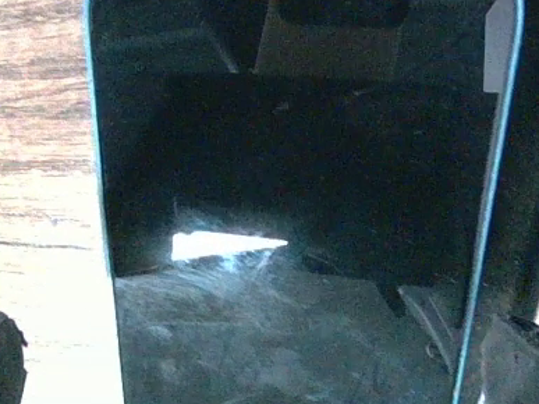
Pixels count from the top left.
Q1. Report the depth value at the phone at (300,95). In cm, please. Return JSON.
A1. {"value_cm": 9.1}

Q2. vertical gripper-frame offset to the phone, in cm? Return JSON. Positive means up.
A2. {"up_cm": 4.1}

